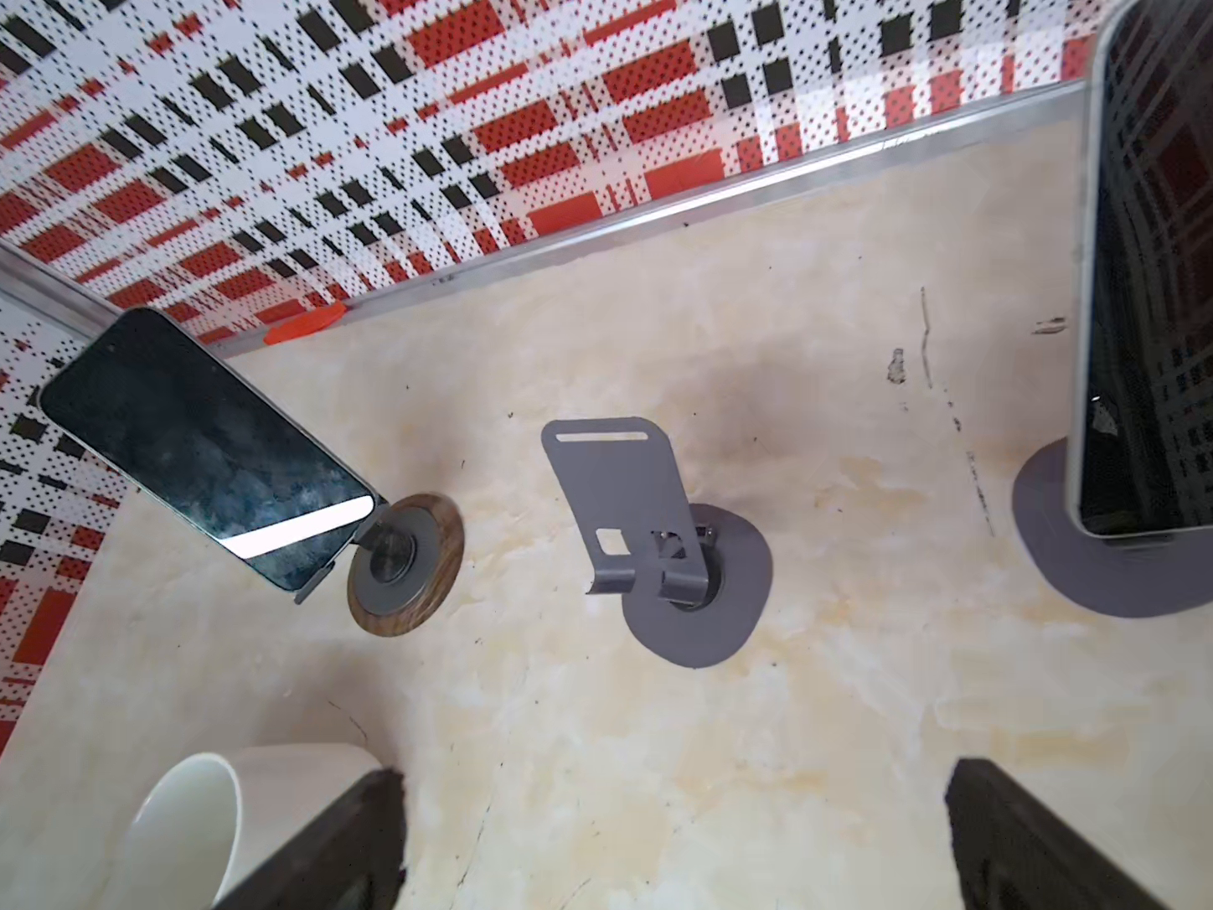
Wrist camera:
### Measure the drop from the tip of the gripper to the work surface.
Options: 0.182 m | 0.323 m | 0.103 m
0.182 m

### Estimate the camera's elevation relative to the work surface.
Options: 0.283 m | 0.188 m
0.283 m

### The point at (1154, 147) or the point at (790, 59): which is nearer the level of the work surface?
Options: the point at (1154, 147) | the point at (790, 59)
the point at (790, 59)

